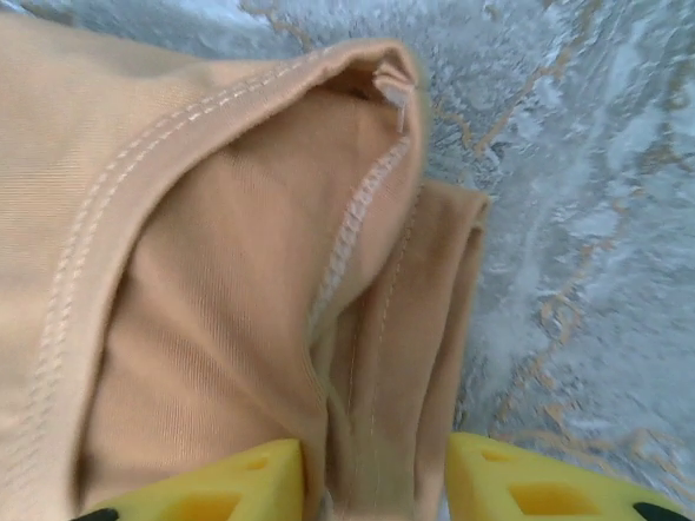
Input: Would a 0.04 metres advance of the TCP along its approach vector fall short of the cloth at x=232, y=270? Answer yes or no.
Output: no
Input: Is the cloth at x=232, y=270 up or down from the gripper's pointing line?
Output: up
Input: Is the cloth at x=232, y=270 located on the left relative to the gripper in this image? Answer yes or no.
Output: yes
